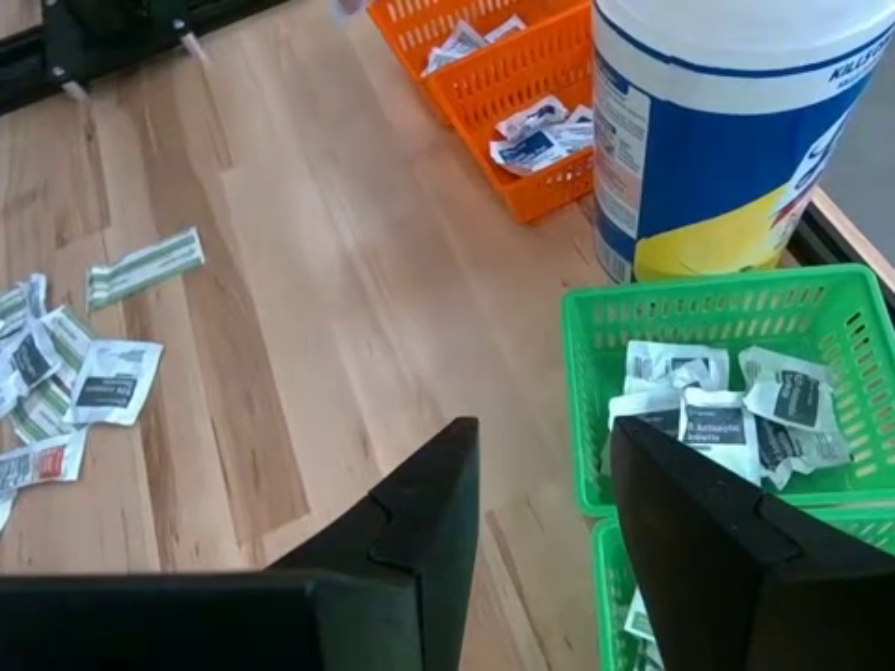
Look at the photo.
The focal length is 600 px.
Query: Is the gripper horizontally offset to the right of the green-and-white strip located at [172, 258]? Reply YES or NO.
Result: YES
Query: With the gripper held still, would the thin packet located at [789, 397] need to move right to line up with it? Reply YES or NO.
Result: NO
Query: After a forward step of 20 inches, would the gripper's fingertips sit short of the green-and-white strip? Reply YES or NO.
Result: NO
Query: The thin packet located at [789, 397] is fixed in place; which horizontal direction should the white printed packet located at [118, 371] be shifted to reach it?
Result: right
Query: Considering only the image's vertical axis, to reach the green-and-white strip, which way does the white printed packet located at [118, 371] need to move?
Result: up
